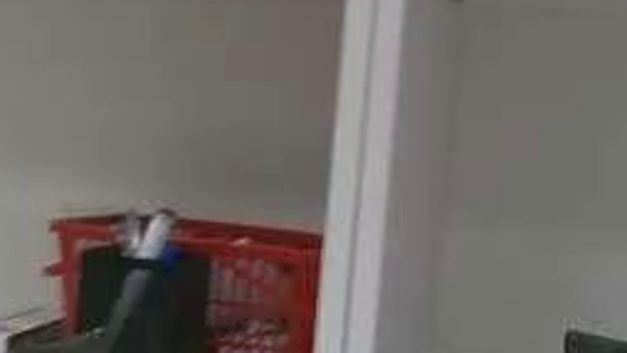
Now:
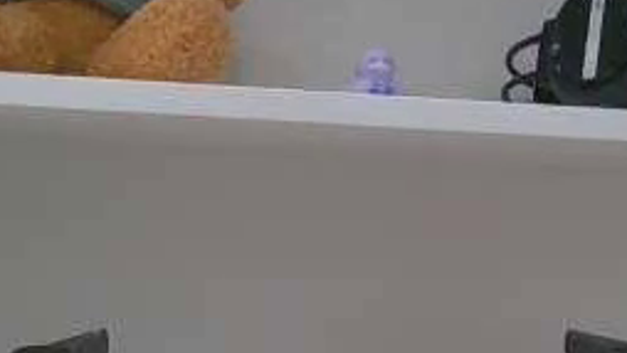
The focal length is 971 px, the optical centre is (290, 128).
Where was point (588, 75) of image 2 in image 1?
out of view
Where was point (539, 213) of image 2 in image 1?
out of view
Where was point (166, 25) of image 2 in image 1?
out of view
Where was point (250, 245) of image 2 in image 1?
out of view
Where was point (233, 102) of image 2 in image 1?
out of view
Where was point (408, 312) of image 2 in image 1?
out of view
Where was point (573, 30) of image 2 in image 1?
out of view
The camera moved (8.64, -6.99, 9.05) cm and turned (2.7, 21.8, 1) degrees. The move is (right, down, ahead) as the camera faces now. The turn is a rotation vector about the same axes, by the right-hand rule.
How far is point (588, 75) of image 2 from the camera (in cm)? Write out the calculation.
Same point in image 1: out of view, so can't triangulate
Depth ≈ 60.2 cm
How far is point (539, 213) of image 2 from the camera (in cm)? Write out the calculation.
Same point in image 1: out of view, so can't triangulate
Depth ≈ 78.0 cm
